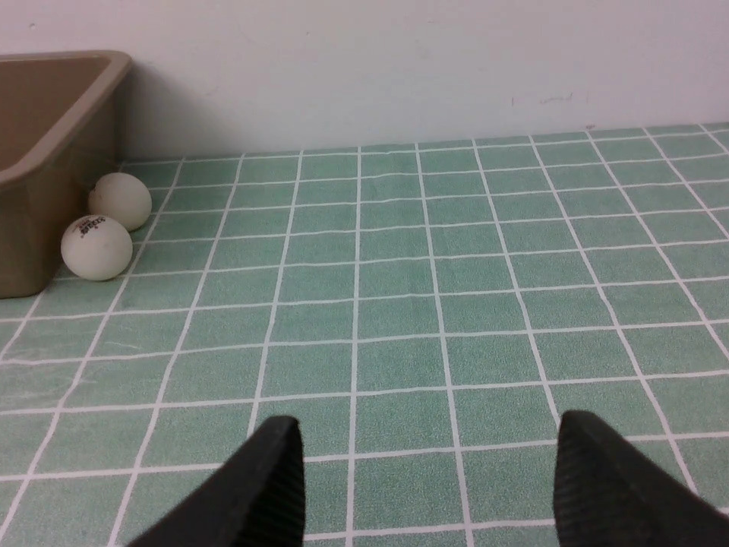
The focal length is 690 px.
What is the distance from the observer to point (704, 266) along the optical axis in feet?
1.33

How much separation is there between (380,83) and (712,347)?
1.083 feet

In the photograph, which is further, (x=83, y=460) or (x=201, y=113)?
(x=201, y=113)

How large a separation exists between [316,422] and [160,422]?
75 millimetres

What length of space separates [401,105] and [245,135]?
0.13 metres

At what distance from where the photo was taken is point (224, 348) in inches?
14.87

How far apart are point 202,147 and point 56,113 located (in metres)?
0.11

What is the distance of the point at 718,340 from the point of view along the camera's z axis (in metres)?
0.35

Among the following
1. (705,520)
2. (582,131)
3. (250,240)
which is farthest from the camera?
(582,131)

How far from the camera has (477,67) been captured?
549 mm

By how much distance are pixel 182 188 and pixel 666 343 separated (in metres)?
0.37

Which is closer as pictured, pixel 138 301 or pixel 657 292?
pixel 657 292

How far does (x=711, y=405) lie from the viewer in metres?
0.31

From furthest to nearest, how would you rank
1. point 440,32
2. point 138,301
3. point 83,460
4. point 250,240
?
1. point 440,32
2. point 250,240
3. point 138,301
4. point 83,460

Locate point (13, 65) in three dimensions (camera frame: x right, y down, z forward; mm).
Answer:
(-259, -153, 531)

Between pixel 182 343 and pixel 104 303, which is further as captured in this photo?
pixel 104 303

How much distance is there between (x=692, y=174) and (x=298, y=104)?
311 mm

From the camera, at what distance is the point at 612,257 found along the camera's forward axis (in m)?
0.42

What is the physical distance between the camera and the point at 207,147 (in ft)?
1.94

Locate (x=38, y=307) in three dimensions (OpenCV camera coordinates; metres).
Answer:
(-0.193, 0.020, 0.424)

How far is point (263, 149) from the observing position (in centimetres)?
59.0

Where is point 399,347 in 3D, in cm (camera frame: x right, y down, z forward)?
(1.9, 4.0, 36.5)

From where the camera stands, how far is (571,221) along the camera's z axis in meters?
0.46
